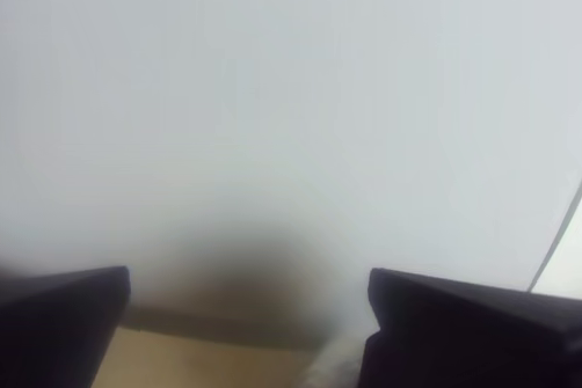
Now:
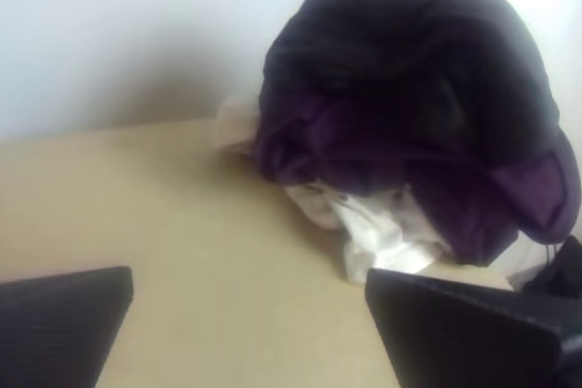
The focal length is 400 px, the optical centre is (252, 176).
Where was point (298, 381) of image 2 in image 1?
out of view
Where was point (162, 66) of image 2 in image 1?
[245, 264]
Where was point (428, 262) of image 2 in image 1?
out of view
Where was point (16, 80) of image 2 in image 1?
[85, 230]
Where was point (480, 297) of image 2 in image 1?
on the gripper
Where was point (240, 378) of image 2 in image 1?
out of view
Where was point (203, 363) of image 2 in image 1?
out of view
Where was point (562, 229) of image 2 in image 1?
out of view
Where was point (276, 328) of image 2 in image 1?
out of view
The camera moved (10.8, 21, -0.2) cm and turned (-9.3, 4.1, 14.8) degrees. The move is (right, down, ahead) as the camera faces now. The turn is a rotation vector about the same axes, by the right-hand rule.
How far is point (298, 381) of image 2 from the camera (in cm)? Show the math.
In image 1: out of view, so can't triangulate
Depth ≈ 22.0 cm
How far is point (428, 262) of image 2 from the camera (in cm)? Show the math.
In image 1: out of view, so can't triangulate
Depth ≈ 29.6 cm
